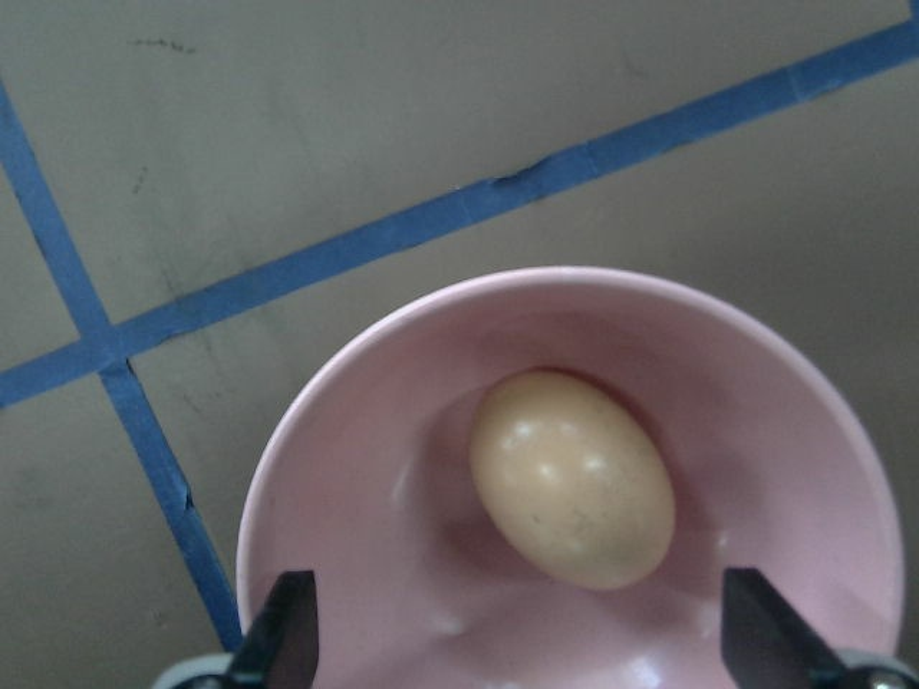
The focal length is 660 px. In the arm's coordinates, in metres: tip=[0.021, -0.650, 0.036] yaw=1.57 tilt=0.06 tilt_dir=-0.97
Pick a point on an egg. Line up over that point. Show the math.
Egg: at (569, 474)
Where the gripper would land: (512, 541)
Error right in the picture ~ 0.013 m
Error up in the picture ~ 0.027 m
Picture right, in the arm's axes = (cos(yaw), sin(yaw)) = (cos(1.57), sin(1.57)) = (0.001, 1.000)
Picture up, in the arm's axes = (-sin(yaw), cos(yaw)) = (-1.000, 0.001)
Move = error right * picture right + error up * picture up = 0.013 * (0.001, 1.000) + 0.027 * (-1.000, 0.001) = (-0.027, 0.013) m
New position = tip + move = (0.021, -0.650) + (-0.027, 0.013) = (-0.006, -0.637) m
Distance to move = sqrt((-0.027)**2 + 0.013**2) = 0.030 m
Lined up already (within 0.02 m)? 0.030 >= 0.02, so no
